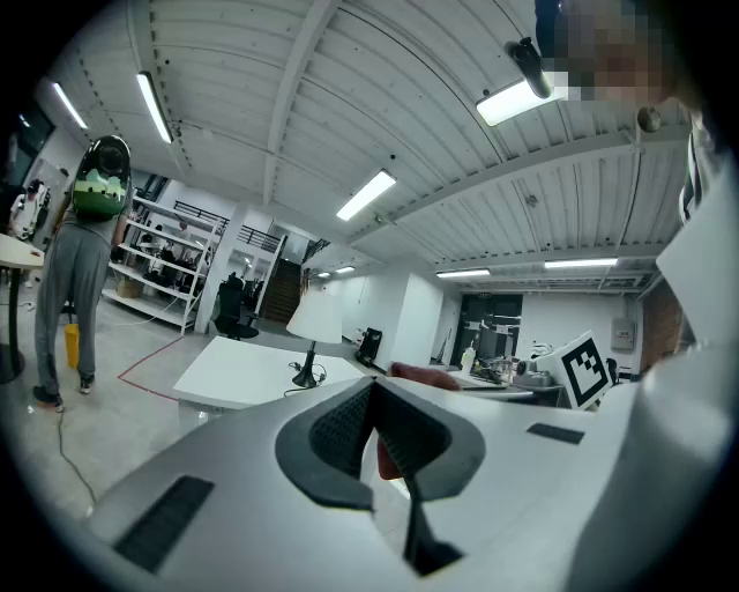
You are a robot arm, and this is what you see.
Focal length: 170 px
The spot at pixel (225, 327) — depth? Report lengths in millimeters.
1961 millimeters
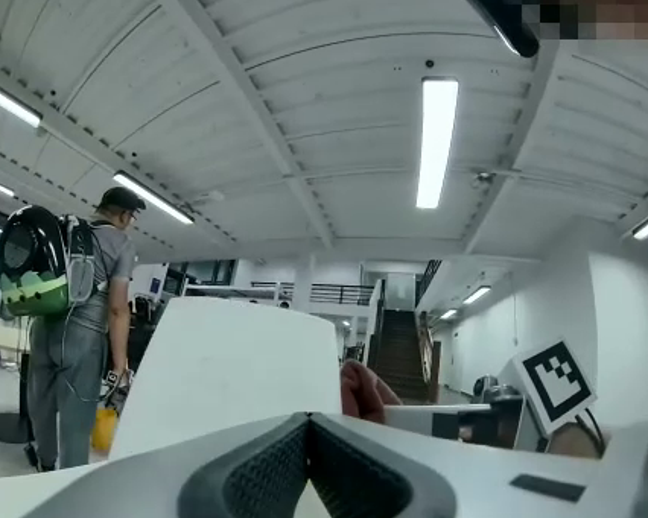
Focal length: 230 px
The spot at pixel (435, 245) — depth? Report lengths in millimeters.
3283 millimeters
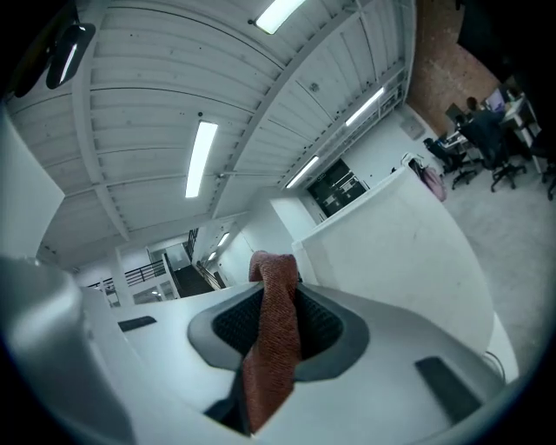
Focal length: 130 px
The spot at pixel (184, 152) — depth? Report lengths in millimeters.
1517 millimeters
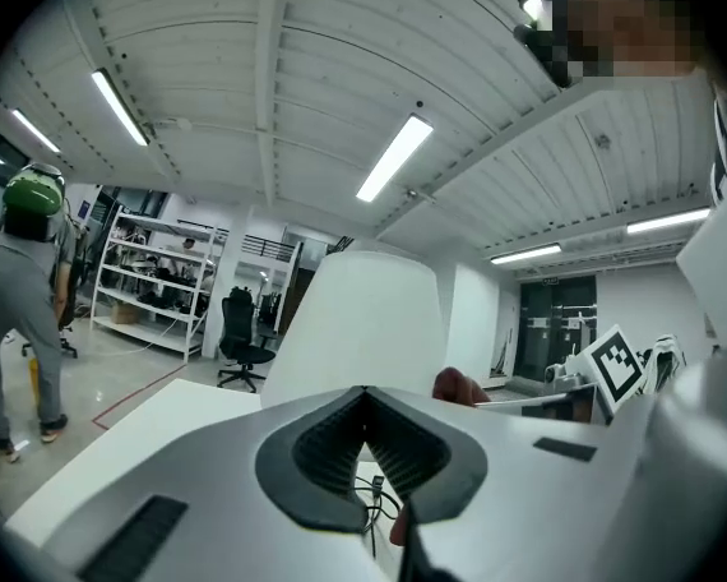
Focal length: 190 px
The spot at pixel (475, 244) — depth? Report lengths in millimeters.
3394 millimeters
